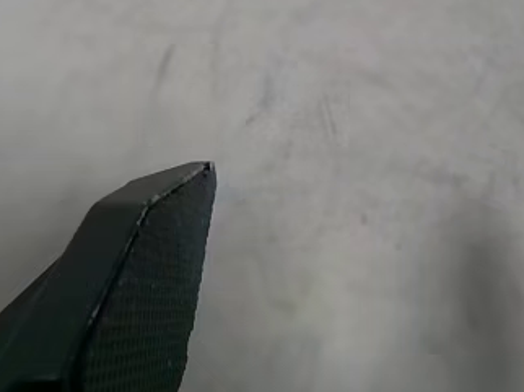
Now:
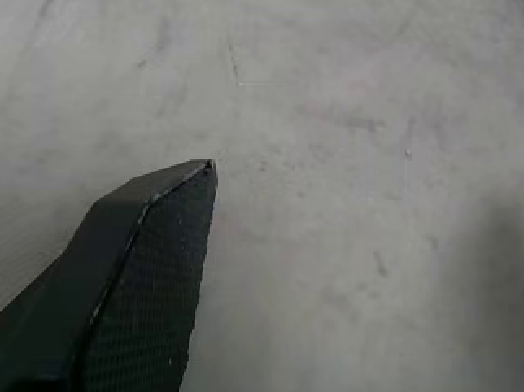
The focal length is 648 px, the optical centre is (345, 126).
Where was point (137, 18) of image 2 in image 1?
[243, 75]
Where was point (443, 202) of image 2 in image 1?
[523, 255]
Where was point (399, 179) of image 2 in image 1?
[483, 233]
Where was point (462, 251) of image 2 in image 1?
out of view
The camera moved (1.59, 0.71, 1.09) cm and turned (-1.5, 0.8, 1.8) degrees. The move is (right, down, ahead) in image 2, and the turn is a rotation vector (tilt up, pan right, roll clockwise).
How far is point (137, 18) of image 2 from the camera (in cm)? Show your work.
Same point in image 1: (243, 75)
Lens distortion: small
Corrected for the turn = (243, 75) rotated by (1.5, -0.8, -1.8) degrees = (232, 61)
Shift in x = 232 - 137 = 95 px
Pixels from centre = 232 - 345 = -113 px
Depth = (focal length * move right - pixels from centre * move ahead) / shift = (648 * 1.59 - (-113) * 1.09) / 95 = (1030.32 - (-123.17)) / 95 = 1153.49 / 95 = 12.1 cm
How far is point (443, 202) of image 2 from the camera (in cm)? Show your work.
Same point in image 1: (523, 255)
Lens distortion: small
Corrected for the turn = (523, 255) rotated by (1.5, -0.8, -1.8) degrees = (516, 232)
Shift in x = 516 - 443 = 73 px
Pixels from centre = 516 - 345 = 171 px
Depth = (focal length * move right - pixels from centre * move ahead) / shift = (648 * 1.59 - 171 * 1.09) / 73 = (1030.32 - 186.39) / 73 = 843.93 / 73 = 11.6 cm
